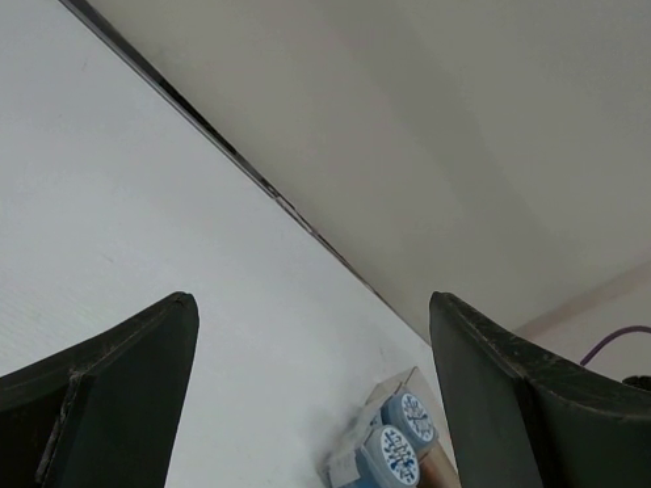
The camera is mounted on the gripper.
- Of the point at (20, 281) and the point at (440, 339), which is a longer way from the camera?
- The point at (20, 281).
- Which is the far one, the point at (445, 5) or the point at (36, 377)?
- The point at (445, 5).
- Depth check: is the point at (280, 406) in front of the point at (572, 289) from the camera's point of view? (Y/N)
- Y.
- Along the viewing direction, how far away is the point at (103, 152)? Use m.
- 0.490 metres.
